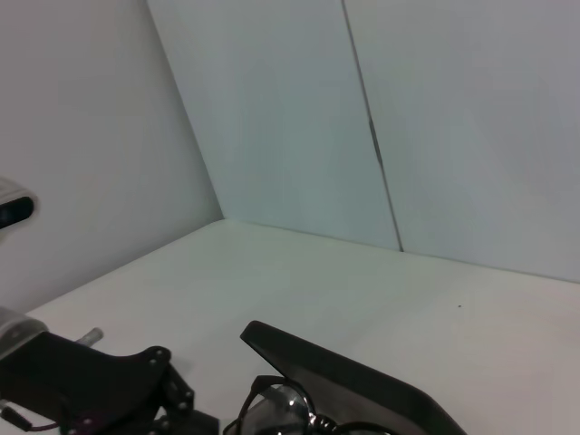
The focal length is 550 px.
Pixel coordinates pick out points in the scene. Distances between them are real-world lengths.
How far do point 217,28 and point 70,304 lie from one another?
0.431 meters

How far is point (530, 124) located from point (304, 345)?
0.263m

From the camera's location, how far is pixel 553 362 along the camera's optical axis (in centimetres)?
40.8

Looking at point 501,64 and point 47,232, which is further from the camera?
point 47,232

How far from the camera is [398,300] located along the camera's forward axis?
543mm

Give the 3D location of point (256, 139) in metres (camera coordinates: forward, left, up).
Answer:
(0.774, 0.057, 0.114)

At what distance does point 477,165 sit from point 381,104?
0.121 m

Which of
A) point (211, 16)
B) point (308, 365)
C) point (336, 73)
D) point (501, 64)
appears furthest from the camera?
point (211, 16)

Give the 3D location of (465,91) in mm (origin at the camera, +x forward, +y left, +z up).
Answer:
(486, -149, 113)

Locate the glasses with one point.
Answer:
(272,408)

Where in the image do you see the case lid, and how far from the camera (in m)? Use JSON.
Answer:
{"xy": [344, 380], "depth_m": 0.324}

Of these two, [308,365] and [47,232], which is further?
[47,232]

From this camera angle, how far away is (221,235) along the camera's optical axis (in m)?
0.881

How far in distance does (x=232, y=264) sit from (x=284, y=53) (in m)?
0.286

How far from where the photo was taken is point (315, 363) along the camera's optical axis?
1.124ft

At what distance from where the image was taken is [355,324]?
0.524m

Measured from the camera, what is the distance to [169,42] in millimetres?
849

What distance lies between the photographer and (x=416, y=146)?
55.3cm

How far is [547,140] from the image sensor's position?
0.447 meters
